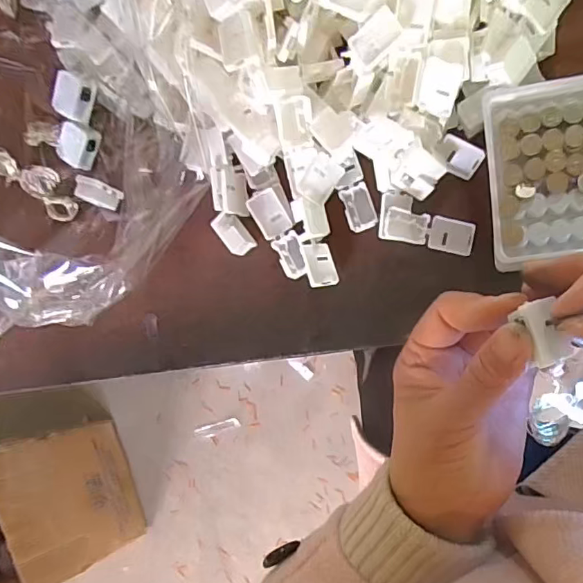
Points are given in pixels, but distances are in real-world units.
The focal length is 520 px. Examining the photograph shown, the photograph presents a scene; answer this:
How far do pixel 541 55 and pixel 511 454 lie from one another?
0.235 meters

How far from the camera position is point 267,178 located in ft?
1.189

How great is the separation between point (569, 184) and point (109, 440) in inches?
43.89

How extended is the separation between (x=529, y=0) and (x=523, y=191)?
0.340 ft

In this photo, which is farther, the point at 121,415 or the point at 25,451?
the point at 121,415

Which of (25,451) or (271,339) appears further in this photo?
(25,451)

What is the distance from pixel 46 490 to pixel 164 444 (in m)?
0.249

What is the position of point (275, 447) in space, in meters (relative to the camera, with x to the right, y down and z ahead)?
(-0.031, 0.346, 1.116)

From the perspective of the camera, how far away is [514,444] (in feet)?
0.777

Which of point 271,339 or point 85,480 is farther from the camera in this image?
point 85,480

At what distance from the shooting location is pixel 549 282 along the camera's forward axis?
0.647 feet

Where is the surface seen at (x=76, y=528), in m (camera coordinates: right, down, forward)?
(-0.396, 0.455, 1.010)

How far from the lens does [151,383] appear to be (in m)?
1.179

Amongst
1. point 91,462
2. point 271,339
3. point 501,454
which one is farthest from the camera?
point 91,462

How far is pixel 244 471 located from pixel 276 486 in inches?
3.07

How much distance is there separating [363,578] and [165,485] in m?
1.019

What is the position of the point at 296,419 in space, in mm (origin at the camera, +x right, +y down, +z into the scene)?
(16, 282, 1104)

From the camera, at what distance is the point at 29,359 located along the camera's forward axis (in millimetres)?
414

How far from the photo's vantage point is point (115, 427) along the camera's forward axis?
47.96 inches

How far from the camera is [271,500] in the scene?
3.622 ft

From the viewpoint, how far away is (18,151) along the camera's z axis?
1.306ft

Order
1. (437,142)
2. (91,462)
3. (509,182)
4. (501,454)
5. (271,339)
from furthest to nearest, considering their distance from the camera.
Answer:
1. (91,462)
2. (271,339)
3. (437,142)
4. (509,182)
5. (501,454)

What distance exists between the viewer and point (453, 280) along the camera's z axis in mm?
322
